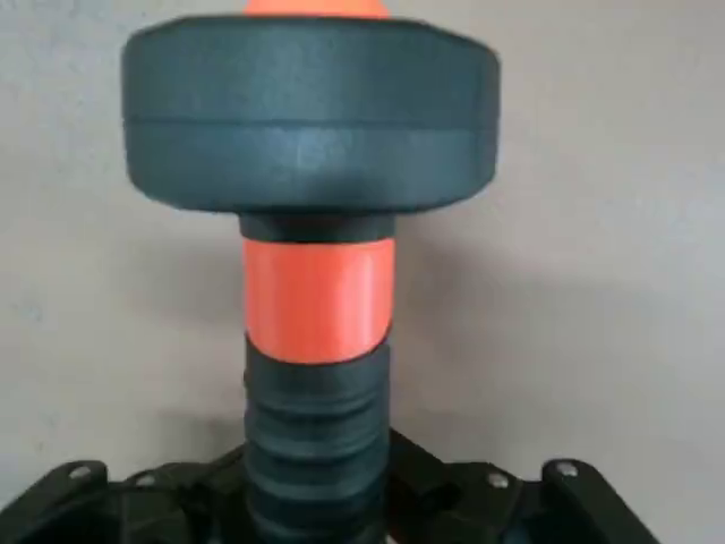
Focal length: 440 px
Query: Camera distance of the spot at [99, 447], in cm? Round it. Digits only.
Result: 17
Query: Depth of the spot at [297, 487] from the viewer, in cm? Round it. Digits only.
Result: 9
Query: Say the depth of the spot at [434, 501]. Measure in cm. Round it. Digits only.
Result: 10
Query: How far away does the spot at [696, 271] sit from the point where this was shot, in cm? Round it. Digits only.
Result: 16
